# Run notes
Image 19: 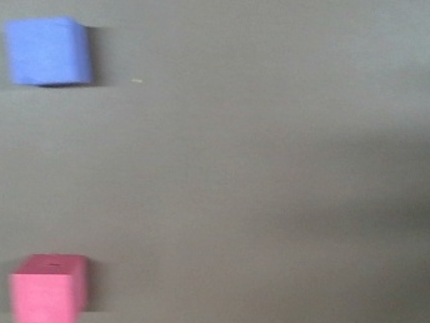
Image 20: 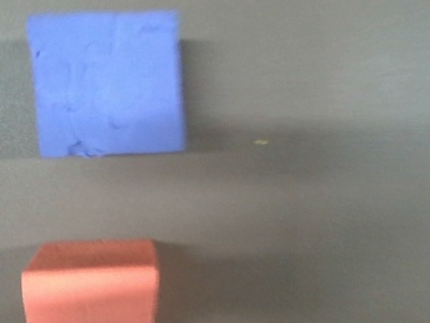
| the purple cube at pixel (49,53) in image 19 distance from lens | 46.2cm |
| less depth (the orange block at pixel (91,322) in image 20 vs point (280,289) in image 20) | the orange block at pixel (91,322) in image 20 |
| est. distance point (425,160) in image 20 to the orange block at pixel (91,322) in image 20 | 21.6cm |
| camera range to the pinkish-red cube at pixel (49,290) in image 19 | 49.3cm |
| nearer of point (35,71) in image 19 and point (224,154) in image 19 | point (35,71) in image 19 |
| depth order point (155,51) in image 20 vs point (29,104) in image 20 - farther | point (29,104) in image 20 |
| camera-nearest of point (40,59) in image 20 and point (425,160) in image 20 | point (40,59) in image 20 |
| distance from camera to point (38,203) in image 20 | 26.2cm |
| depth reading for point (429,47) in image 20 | 29.3cm |
